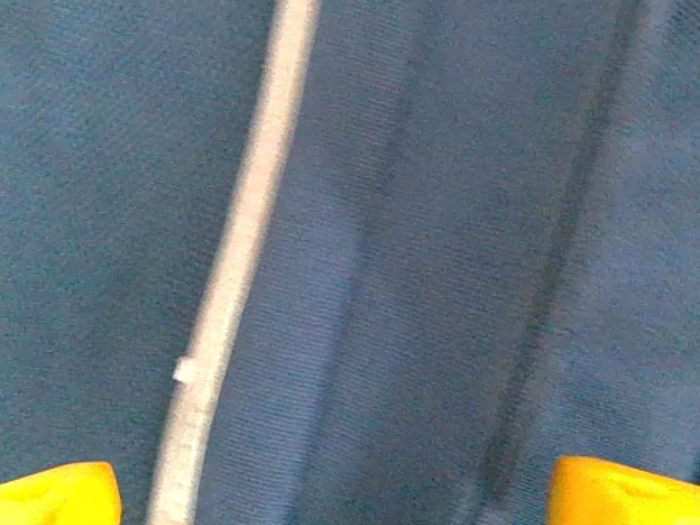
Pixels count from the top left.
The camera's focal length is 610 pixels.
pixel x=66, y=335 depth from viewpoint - 0.135 m
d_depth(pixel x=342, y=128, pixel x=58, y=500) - 0.033 m
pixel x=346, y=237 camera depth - 0.108 m
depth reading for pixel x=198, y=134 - 0.126 m
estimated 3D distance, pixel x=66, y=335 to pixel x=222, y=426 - 0.050 m
